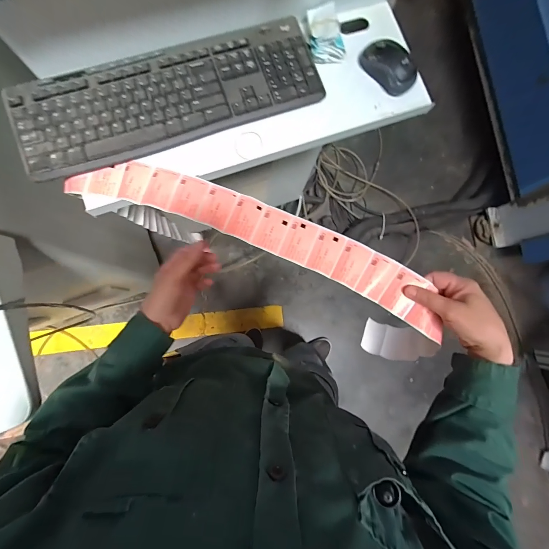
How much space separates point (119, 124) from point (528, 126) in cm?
155.4

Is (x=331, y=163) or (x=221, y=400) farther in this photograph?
(x=331, y=163)

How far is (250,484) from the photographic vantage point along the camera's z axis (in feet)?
0.691

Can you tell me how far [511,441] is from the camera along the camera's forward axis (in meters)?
0.330

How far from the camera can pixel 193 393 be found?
29.5cm

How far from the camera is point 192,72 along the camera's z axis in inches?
16.58

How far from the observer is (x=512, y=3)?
3.917 ft

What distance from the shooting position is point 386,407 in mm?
1313

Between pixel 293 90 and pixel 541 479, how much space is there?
1.931m

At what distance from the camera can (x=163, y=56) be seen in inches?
16.58

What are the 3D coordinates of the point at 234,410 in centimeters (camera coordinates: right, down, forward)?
(-3.9, 13.1, 28.0)

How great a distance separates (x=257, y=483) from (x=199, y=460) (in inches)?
1.87

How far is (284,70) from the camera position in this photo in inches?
17.04

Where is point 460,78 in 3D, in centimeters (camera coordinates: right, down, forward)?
(93.5, -98.5, 145.6)

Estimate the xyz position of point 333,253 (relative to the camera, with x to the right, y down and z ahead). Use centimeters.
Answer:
(8.6, -3.1, 42.0)

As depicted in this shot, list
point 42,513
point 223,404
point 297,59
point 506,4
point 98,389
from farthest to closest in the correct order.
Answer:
point 506,4 > point 297,59 > point 98,389 > point 223,404 > point 42,513

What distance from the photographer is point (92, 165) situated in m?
0.403

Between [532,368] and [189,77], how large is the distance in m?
1.741

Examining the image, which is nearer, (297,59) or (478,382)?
(478,382)

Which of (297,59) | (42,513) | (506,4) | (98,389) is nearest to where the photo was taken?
(42,513)

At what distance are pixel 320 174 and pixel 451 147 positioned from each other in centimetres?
78.1

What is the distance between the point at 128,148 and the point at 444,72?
1764 mm
